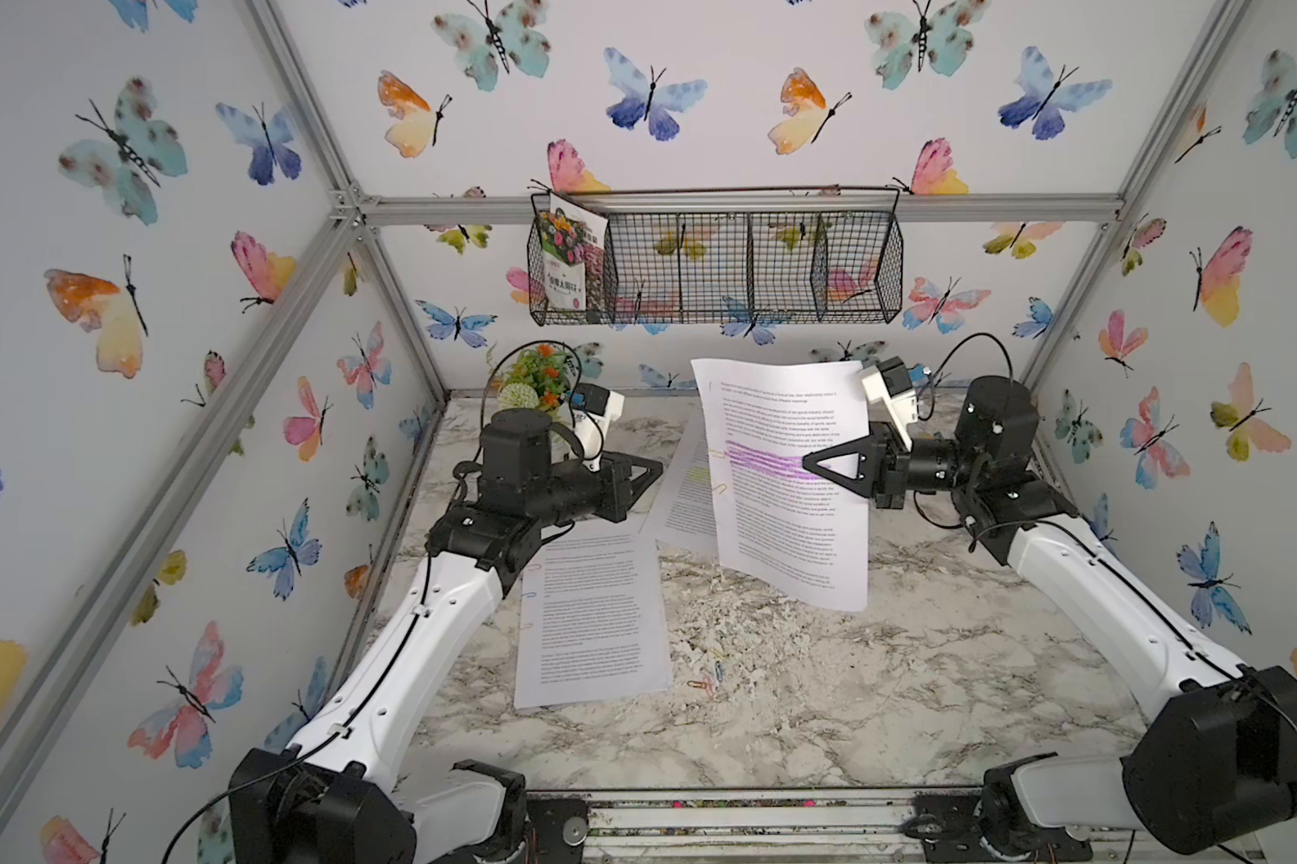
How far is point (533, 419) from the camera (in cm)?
59.7
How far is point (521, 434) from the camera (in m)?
0.564
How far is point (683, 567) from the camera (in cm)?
98.9
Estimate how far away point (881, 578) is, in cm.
97.7
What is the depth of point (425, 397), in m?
1.227
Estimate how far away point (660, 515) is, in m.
1.048
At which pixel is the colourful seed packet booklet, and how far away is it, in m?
(565, 247), 0.914 m
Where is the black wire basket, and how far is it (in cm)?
(683, 257), 100.1 cm
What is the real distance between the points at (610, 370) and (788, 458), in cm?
63.8
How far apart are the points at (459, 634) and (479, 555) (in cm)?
6.7
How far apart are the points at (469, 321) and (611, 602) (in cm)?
58.8
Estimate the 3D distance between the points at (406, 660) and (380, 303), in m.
0.808
